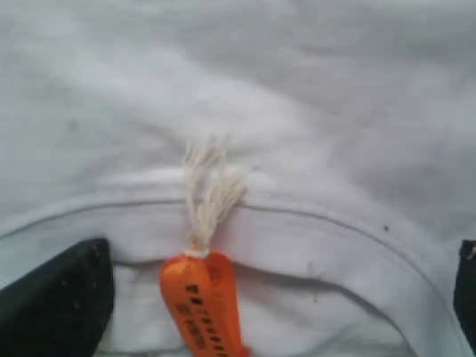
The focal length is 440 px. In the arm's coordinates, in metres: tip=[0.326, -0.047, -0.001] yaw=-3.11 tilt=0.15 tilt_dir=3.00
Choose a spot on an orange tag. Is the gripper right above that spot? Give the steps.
Orange tag: at (198, 286)
Spot straight below the gripper: (282, 246)
Error right in the picture ≈ -0.023 m
Error up in the picture ≈ 0.005 m, after correcting for the viewing angle (in raw pixels, the point is below the landing spot)
Picture right, in the arm's axes = (cos(yaw), sin(yaw)) = (cos(-3.11), sin(-3.11)) = (-1.000, -0.032)
Picture up, in the arm's axes = (-sin(yaw), cos(yaw)) = (0.032, -1.000)
Move = error right × picture right + error up × picture up = -0.023 × (-1.000, -0.032) + 0.005 × (0.032, -1.000) = (0.023, -0.004) m
Target = tip + move = (0.326, -0.047) + (0.023, -0.004) = (0.349, -0.051) m
Length of the move = √(0.023² + (-0.004)²) = 0.023 m
Lined up (within 0.02 m)? 0.023 ≥ 0.02, so no
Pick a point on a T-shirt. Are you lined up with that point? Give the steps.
T-shirt: at (386, 96)
Spot straight below the gripper: (282, 246)
Error right in the picture ≈ 0.029 m
Error up in the picture ≈ 0.045 m
Picture right, in the arm's axes = (cos(yaw), sin(yaw)) = (cos(-3.11), sin(-3.11)) = (-1.000, -0.032)
Picture up, in the arm's axes = (-sin(yaw), cos(yaw)) = (0.032, -1.000)
Move = error right × picture right + error up × picture up = 0.029 × (-1.000, -0.032) + 0.045 × (0.032, -1.000) = (-0.028, -0.046) m
Target = tip + move = (0.326, -0.047) + (-0.028, -0.046) = (0.298, -0.093) m
Length of the move = √((-0.028)² + (-0.046)²) = 0.054 m
Lined up (within 0.02 m)? 0.054 ≥ 0.02, so no
